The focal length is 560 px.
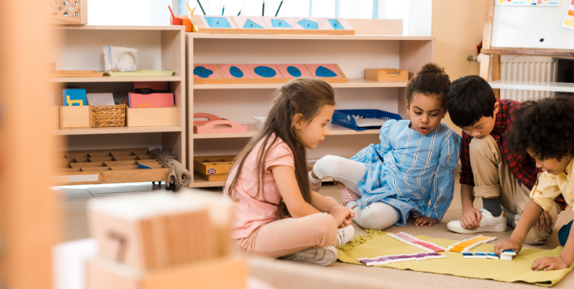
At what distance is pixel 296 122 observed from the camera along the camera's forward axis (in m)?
1.63

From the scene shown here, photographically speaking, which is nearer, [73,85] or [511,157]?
[511,157]

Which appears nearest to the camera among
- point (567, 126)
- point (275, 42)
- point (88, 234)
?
point (567, 126)

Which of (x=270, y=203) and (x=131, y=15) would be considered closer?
(x=270, y=203)

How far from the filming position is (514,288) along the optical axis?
1.45 meters

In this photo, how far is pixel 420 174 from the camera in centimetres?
207

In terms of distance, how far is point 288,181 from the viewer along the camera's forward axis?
1551 mm

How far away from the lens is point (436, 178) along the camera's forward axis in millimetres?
2074

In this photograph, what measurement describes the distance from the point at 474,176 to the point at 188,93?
1319mm

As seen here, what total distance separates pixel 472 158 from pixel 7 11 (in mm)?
1915

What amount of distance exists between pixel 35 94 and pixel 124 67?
243 centimetres

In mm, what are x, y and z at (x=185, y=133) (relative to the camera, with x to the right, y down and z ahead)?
(-468, -49, 2602)

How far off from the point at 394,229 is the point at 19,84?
6.19 feet

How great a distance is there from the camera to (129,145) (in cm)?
290

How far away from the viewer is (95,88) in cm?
278

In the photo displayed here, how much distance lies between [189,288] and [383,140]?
1.99 meters

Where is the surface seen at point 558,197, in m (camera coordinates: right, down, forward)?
(0.92, 0.18, 1.87)

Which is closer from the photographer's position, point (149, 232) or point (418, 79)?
point (149, 232)

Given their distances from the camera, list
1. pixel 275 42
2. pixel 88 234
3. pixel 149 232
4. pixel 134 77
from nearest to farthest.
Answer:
pixel 149 232
pixel 88 234
pixel 134 77
pixel 275 42

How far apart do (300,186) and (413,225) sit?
645mm

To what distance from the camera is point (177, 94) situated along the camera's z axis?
8.65 feet

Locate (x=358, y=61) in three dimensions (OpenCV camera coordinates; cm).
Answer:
(41, -47, 318)

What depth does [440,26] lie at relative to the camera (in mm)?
3033
